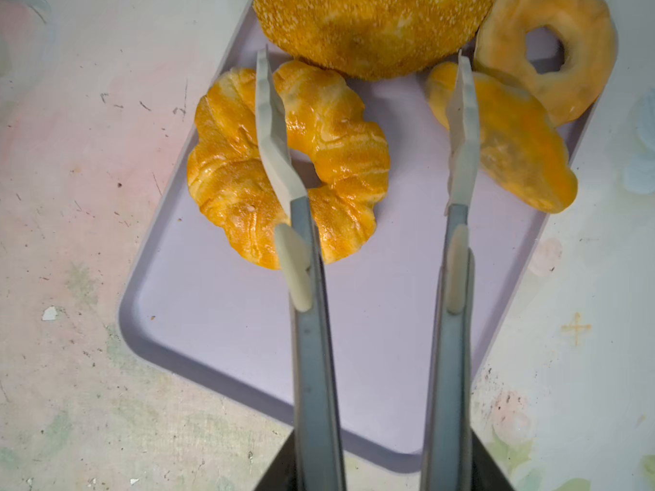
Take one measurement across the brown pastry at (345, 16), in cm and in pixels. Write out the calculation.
Actual span: about 15.9 cm
Opposite edges: (257, 16), (484, 16)
Apparent span = 484 - 257 = 227 px
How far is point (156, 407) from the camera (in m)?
0.26
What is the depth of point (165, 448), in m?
0.26
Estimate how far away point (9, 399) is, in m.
0.25
